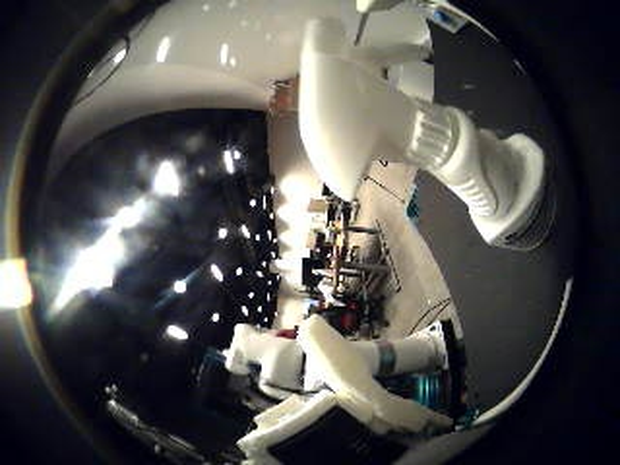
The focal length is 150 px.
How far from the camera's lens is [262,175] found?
5252mm

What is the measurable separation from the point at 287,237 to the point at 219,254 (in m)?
3.748

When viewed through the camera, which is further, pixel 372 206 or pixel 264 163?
pixel 264 163

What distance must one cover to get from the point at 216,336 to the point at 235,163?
5.222 meters

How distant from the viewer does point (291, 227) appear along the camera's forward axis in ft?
22.166

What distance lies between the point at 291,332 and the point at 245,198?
423.5cm

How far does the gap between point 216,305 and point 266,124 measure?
20.752 ft

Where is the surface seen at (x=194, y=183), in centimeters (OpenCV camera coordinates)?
(-248.4, -102.2, 261.1)

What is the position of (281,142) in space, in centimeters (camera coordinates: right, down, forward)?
(-96.6, -321.0, 484.6)

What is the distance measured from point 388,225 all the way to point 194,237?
3906mm

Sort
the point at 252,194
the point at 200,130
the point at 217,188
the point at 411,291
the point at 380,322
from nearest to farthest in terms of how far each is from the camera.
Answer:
the point at 411,291
the point at 380,322
the point at 200,130
the point at 217,188
the point at 252,194

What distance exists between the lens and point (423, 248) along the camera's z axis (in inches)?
48.59

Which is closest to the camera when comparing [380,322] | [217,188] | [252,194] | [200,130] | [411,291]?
[411,291]

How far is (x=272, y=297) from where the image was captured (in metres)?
6.869

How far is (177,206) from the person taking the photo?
7.478 ft

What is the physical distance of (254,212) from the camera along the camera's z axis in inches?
202.47

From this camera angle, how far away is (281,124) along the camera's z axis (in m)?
4.491

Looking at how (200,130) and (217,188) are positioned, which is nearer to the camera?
(200,130)

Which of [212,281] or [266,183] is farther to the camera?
[266,183]

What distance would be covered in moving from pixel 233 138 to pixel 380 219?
4.308 metres

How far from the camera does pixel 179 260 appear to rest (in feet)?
7.919

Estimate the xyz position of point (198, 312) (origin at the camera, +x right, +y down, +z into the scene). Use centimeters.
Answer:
(-279.7, 212.9, 284.0)

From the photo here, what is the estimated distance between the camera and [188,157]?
2.305 metres
